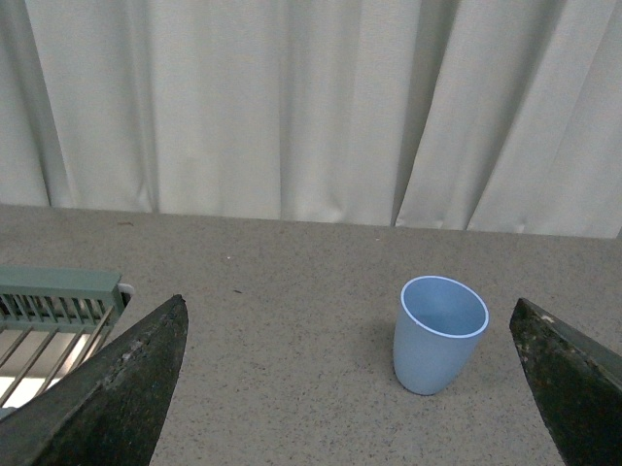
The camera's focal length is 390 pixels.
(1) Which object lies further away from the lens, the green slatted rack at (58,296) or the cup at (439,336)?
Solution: The green slatted rack
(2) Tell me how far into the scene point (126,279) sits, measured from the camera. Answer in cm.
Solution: 51.8 centimeters
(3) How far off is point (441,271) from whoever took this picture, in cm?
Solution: 57.0 centimeters
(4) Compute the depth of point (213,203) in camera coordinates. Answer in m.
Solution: 0.650 meters
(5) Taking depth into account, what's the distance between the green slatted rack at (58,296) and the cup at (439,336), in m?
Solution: 0.460 meters
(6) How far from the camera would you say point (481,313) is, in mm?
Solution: 355 millimeters
